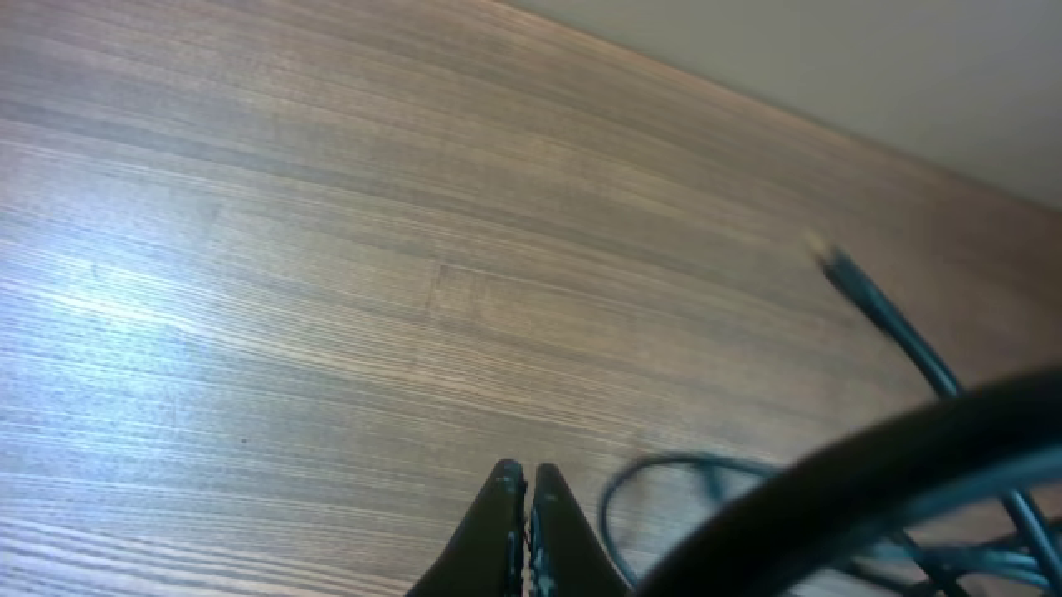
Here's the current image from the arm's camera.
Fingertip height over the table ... 11.8 inches
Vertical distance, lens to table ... 15.6 inches
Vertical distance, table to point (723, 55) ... 1.1 inches
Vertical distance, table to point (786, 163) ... 0.0 inches
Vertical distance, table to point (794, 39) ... 2.9 inches
